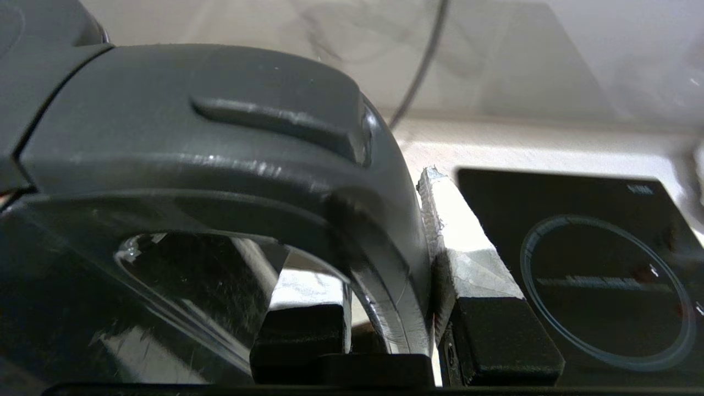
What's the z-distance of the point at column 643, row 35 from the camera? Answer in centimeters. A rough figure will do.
43 centimeters
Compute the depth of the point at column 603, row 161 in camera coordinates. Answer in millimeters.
555 millimeters
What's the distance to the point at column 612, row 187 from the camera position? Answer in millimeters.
536 millimeters
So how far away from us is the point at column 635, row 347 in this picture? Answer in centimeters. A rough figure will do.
39 centimeters
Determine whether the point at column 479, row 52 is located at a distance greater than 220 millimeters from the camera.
yes
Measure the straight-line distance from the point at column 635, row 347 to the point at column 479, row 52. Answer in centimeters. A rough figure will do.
39 centimeters
